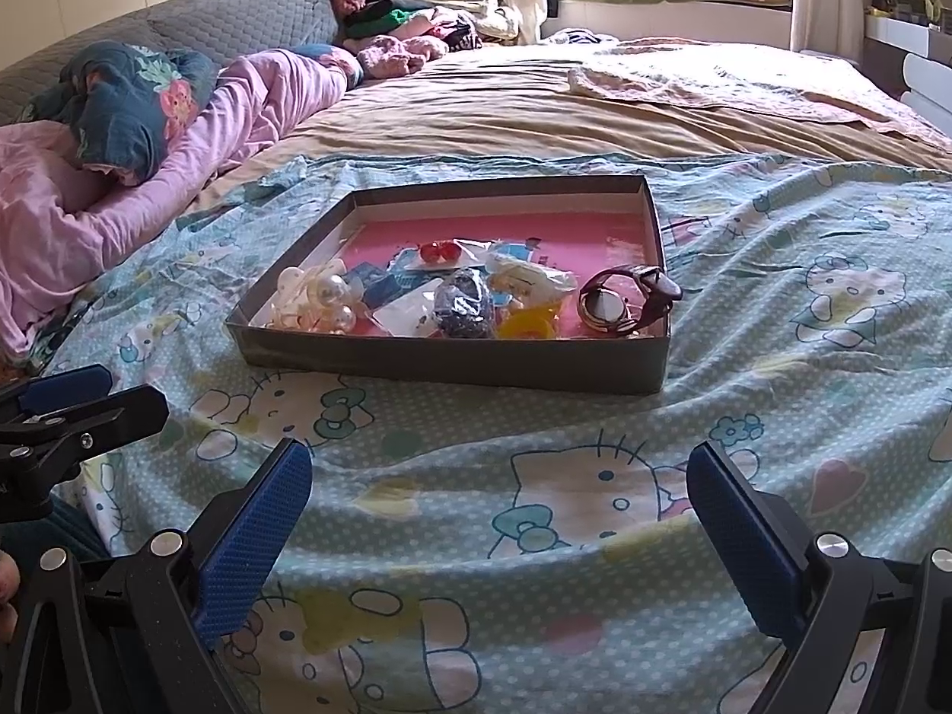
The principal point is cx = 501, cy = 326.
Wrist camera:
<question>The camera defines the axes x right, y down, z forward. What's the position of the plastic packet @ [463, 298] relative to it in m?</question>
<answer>(-0.021, -0.011, 0.280)</answer>
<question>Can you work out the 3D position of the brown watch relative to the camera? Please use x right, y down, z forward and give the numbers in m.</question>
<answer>(0.070, -0.003, 0.296)</answer>
